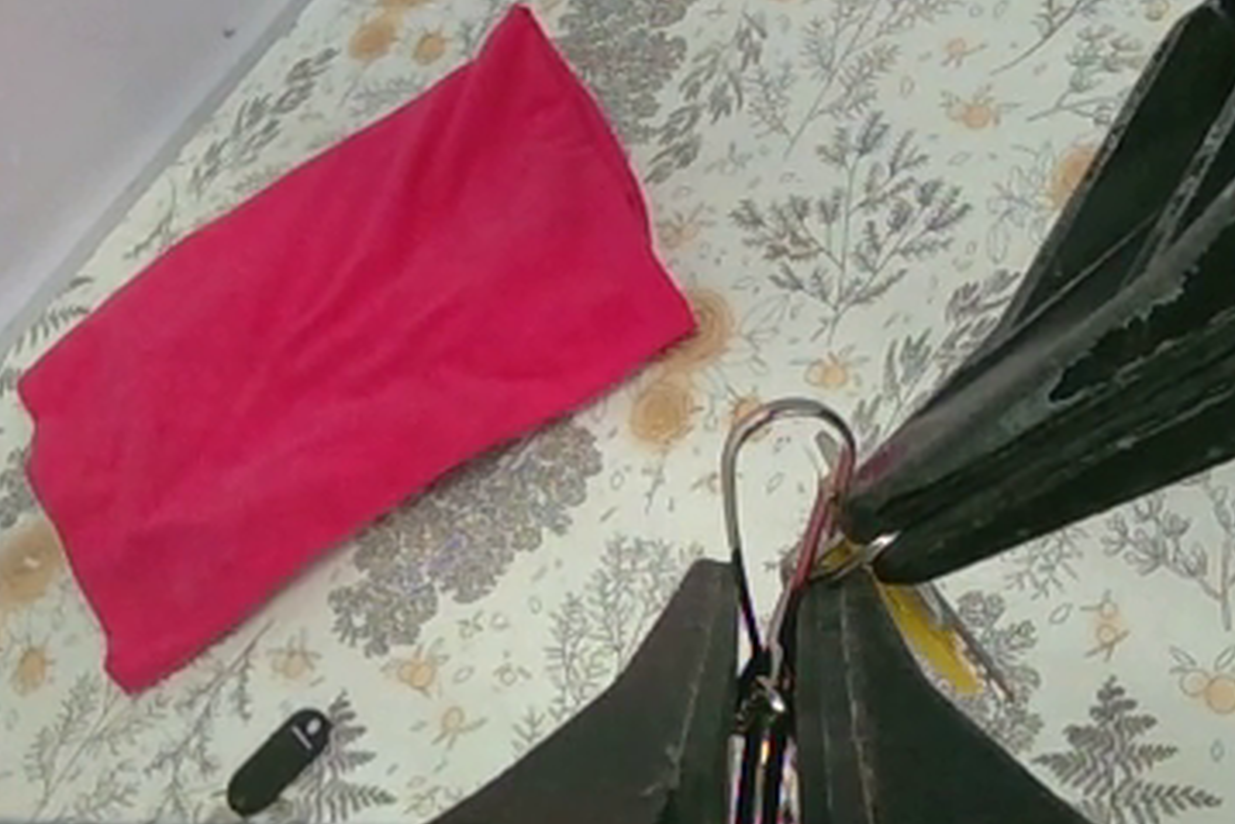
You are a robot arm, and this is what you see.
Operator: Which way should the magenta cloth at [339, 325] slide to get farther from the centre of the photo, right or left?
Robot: Left
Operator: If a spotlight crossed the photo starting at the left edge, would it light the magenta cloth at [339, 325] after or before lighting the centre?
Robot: Before
